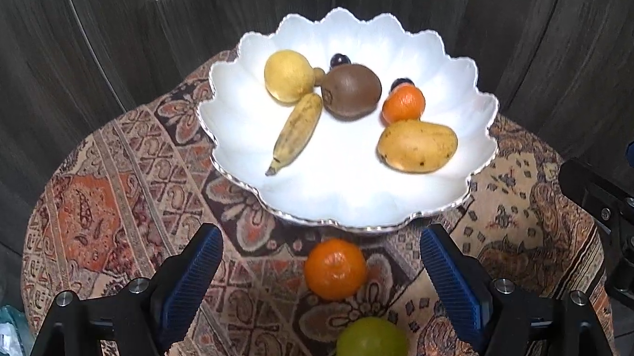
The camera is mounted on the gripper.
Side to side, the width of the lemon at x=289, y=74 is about 2.1 inches.
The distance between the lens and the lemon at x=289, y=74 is 11.6 inches.
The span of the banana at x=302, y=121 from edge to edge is 1.1 inches.
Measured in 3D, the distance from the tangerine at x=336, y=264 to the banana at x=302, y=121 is 5.4 inches.
